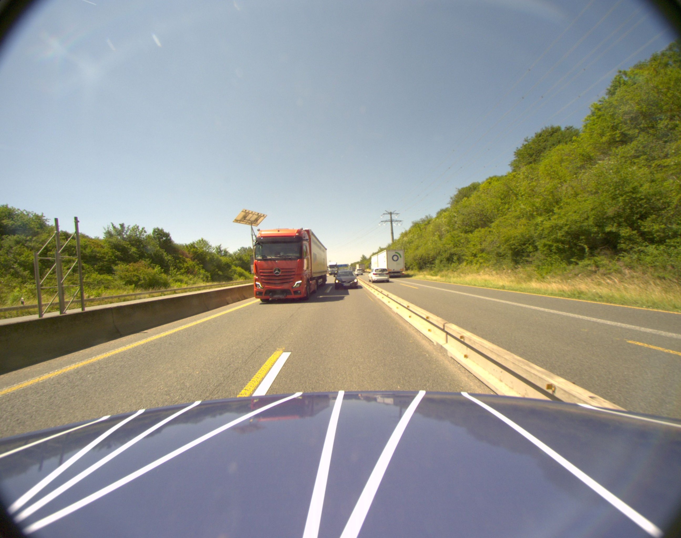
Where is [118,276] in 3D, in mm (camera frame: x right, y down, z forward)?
(-30071, 681, 32263)

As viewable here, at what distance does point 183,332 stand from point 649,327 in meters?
12.0

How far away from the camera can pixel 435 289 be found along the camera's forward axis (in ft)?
54.4

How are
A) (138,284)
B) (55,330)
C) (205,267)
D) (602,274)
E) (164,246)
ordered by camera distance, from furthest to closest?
(205,267)
(164,246)
(138,284)
(602,274)
(55,330)

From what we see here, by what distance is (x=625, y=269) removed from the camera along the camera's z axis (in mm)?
10701

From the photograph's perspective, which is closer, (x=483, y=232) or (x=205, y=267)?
(x=483, y=232)

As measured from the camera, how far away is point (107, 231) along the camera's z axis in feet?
122

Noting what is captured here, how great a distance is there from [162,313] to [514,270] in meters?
20.6

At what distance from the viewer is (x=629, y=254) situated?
10.8 metres

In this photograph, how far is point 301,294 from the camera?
11.4 meters

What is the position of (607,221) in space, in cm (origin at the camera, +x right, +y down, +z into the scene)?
(1323, -250, 1191)

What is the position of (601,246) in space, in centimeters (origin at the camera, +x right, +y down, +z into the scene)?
(1320, -126, 1215)

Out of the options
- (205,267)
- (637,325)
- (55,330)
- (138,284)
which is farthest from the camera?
(205,267)

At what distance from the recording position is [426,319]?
5304 mm

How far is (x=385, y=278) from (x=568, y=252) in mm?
12494

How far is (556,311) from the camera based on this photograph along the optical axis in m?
7.75

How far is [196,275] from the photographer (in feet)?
154

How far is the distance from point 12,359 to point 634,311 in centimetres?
1561

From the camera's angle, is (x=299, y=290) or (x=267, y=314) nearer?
(x=267, y=314)

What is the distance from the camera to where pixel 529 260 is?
15714 millimetres

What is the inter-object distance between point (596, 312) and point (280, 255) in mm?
13033

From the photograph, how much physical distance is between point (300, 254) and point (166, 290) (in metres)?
30.2

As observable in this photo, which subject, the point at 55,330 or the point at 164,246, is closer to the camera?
the point at 55,330
